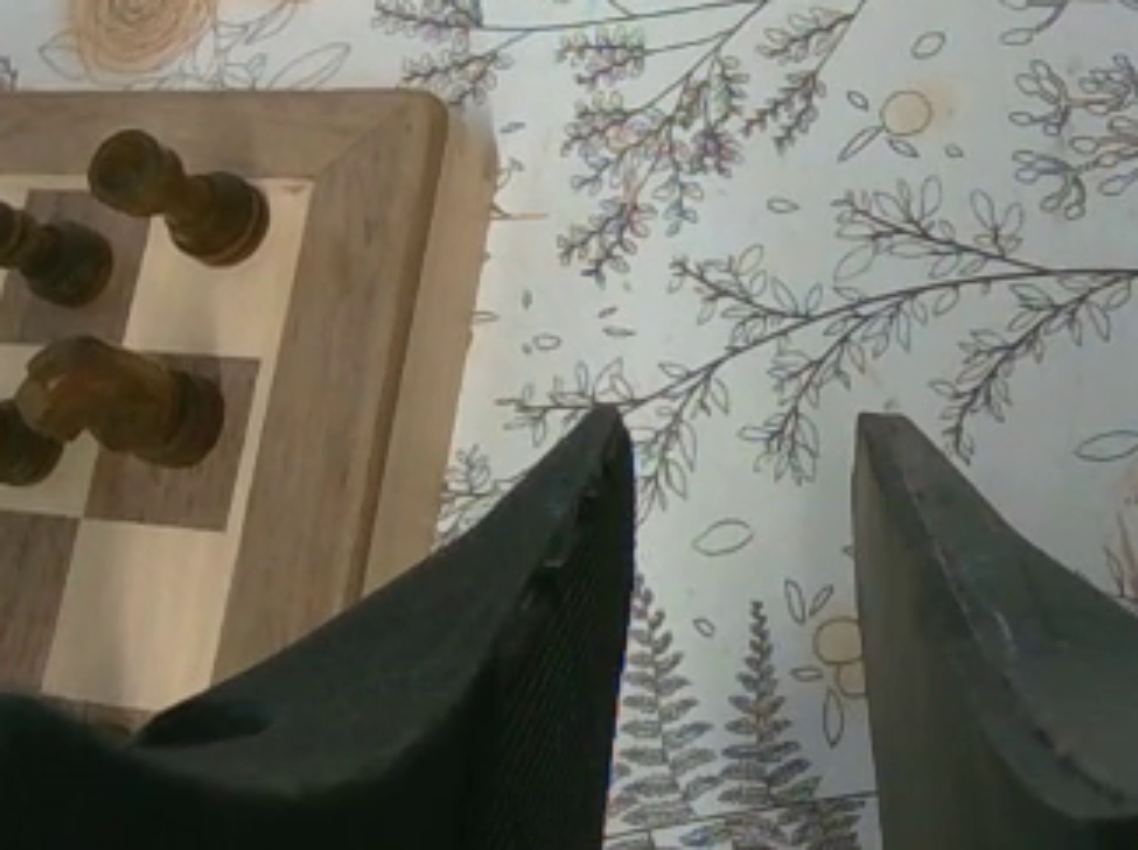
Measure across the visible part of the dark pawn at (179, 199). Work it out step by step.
Real size ≈ 3.3 cm
Endpoints: (96, 158), (259, 239)
Size in the image = √((259 - 96)² + (239 - 158)²) = 182 px
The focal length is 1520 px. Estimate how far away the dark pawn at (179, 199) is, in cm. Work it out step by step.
Depth = focal length · real size / size in the image = 1520 · 3.3 / 182 = 27.6 cm
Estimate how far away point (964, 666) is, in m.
0.084
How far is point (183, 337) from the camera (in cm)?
27.2
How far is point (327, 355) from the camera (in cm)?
26.3
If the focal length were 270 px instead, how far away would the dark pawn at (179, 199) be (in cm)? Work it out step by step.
Depth = focal length · real size / size in the image = 270 · 3.3 / 182 = 4.9 cm
